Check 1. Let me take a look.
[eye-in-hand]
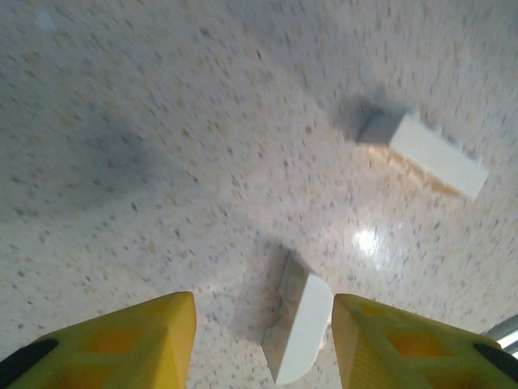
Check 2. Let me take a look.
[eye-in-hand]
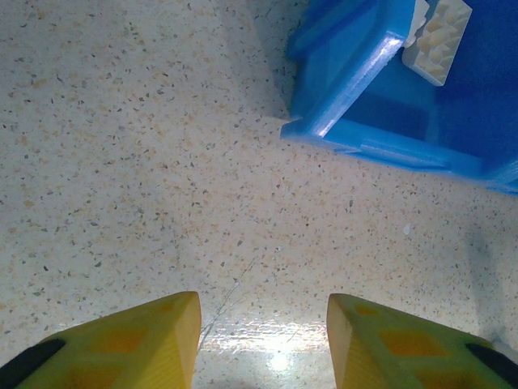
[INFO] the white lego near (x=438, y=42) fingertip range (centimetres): 24.2
